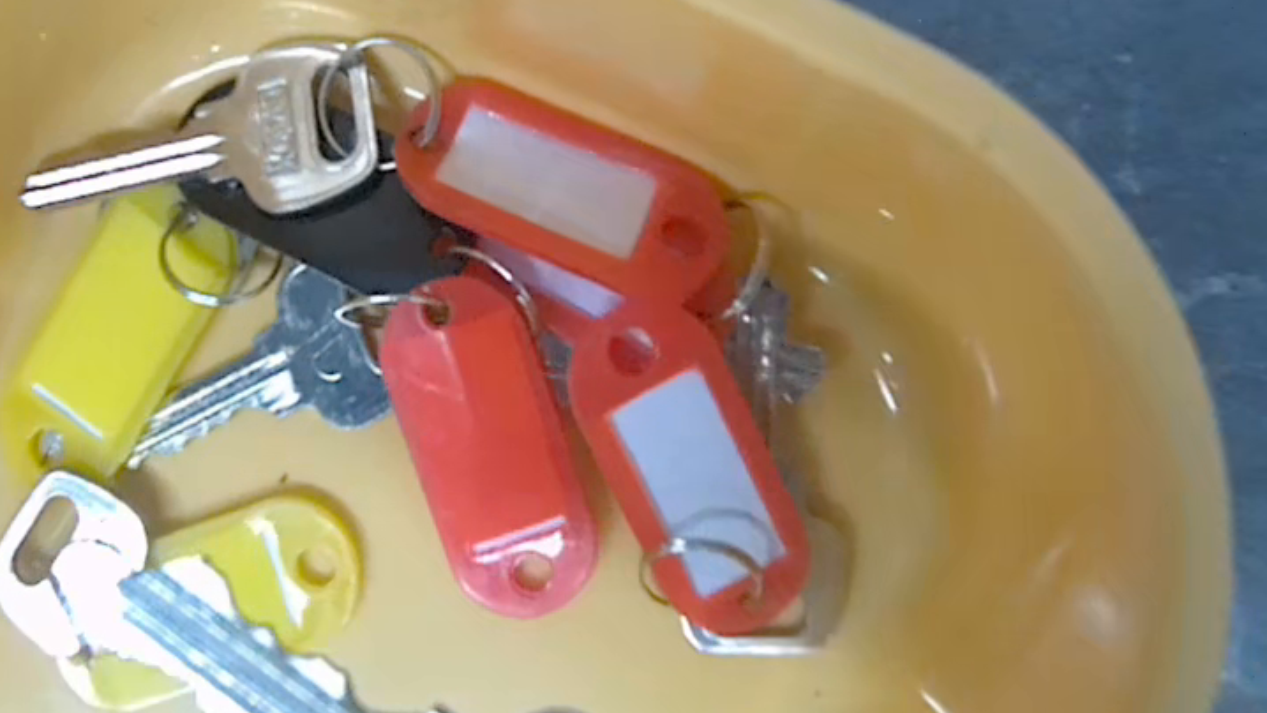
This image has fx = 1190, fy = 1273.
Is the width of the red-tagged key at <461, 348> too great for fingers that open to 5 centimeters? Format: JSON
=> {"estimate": false}
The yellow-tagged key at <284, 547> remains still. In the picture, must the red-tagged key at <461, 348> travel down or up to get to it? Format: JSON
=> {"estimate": "down"}
